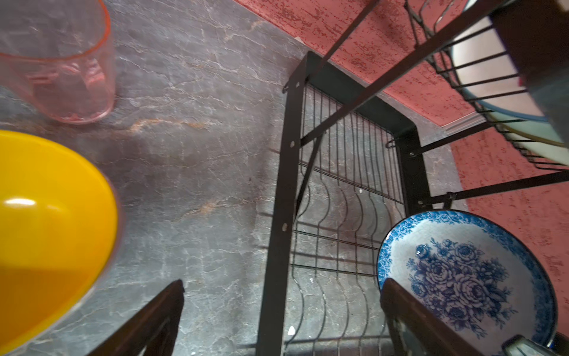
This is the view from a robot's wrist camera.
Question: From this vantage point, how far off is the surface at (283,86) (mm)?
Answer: 351 mm

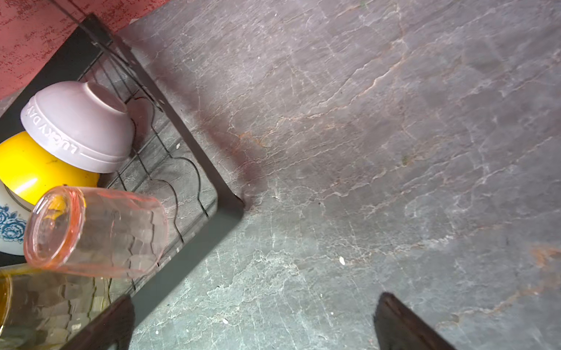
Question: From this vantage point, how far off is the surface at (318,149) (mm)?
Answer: 254 mm

